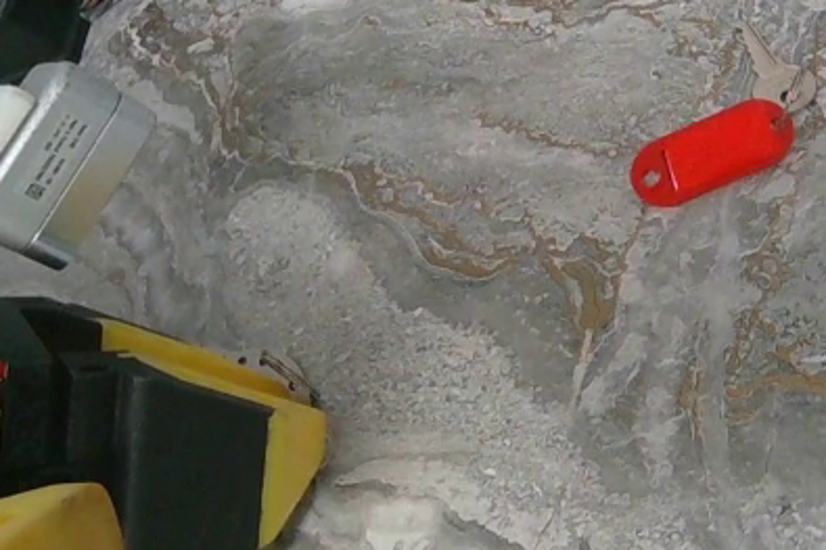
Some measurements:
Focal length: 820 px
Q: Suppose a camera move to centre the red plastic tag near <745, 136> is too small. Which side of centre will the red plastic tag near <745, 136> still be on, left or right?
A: right
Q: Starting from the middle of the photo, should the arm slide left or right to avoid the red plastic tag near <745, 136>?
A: left
